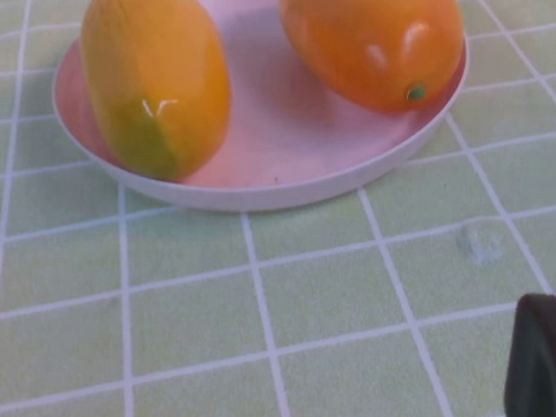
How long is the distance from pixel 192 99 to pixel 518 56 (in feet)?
0.59

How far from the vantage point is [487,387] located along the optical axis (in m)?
0.26

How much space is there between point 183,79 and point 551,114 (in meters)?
0.17

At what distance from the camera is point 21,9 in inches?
18.73

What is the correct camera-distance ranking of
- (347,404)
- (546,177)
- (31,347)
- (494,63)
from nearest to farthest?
(347,404) → (31,347) → (546,177) → (494,63)

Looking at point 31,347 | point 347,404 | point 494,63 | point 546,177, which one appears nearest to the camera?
point 347,404

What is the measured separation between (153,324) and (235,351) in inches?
1.34

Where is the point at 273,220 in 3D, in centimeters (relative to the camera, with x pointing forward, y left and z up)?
(32.2, 0.2, -0.5)

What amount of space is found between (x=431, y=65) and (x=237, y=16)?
0.507ft

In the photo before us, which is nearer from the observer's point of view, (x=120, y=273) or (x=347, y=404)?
(x=347, y=404)

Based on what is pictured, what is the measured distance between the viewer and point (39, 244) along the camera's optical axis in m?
0.33

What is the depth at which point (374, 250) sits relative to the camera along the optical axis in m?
0.30

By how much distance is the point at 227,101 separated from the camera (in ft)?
1.05

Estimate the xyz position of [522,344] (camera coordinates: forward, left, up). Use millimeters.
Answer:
(108, -33, -19)

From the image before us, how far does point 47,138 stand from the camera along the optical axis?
0.38m

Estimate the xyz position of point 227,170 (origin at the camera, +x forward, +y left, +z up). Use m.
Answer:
(0.345, 0.022, 0.017)

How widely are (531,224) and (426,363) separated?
0.08 metres

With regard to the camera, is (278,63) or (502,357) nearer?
(502,357)

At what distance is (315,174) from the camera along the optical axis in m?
0.34

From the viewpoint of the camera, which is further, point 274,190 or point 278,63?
point 278,63

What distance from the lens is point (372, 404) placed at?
0.26 metres

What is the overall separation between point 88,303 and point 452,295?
136 millimetres

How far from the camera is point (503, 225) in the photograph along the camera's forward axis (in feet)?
1.01
